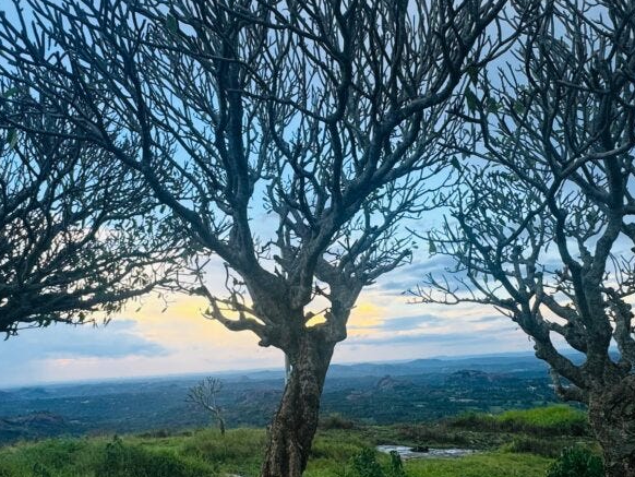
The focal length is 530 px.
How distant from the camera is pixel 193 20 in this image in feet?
18.3

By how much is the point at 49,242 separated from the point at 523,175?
9.94 metres

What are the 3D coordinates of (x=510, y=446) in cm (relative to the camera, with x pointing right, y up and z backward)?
(771, -845, -2251)

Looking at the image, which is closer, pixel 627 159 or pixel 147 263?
pixel 627 159

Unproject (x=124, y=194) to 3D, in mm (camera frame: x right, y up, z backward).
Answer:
(-4707, 1067, -12602)

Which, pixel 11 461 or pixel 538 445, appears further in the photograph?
pixel 538 445

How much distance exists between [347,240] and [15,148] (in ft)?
22.8

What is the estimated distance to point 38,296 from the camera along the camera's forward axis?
1259 centimetres

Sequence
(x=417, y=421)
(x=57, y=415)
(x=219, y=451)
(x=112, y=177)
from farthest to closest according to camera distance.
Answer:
1. (x=57, y=415)
2. (x=417, y=421)
3. (x=219, y=451)
4. (x=112, y=177)

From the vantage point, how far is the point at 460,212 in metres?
9.25

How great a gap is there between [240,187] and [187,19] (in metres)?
2.35

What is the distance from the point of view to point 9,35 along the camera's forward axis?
5.90 m

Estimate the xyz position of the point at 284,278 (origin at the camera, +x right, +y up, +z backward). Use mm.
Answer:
(-529, -599, -7994)

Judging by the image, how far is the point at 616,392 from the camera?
6.15 m

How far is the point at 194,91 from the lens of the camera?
25.4 ft

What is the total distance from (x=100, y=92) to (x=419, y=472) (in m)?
13.0

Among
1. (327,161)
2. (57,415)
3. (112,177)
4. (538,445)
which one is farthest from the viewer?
(57,415)

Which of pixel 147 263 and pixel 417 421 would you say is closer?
pixel 147 263

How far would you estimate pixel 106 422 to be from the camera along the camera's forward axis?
6228 cm

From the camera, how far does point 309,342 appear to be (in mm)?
7412

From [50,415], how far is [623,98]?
71.8m

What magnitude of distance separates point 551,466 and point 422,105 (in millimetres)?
5759

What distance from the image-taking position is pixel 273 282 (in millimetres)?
7513
